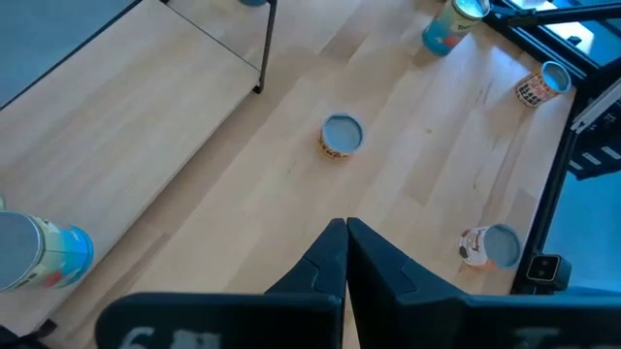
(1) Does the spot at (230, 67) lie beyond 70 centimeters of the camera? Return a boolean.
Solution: False
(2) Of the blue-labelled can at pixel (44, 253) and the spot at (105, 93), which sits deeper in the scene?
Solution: The spot at (105, 93).
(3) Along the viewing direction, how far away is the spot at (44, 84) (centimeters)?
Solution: 37.8 centimeters.
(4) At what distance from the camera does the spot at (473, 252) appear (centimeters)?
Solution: 46.1 centimeters.
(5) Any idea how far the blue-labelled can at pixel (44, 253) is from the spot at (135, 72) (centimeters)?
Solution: 25.2 centimeters.
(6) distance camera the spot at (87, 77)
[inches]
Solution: 15.5 inches.
